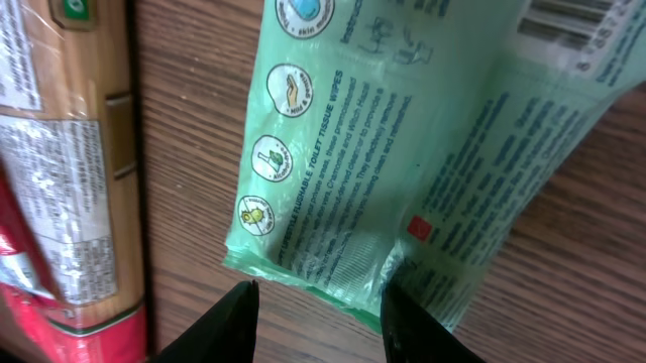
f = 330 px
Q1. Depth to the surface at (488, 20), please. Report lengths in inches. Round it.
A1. 3 inches.

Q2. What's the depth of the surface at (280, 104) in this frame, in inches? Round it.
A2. 4 inches.

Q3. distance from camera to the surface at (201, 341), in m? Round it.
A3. 0.06 meters.

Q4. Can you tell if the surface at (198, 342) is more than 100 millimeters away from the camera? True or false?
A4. False.

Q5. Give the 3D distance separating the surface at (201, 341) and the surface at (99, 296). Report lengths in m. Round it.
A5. 0.10 meters.

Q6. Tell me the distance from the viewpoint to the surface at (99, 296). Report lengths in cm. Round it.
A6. 14 centimeters.

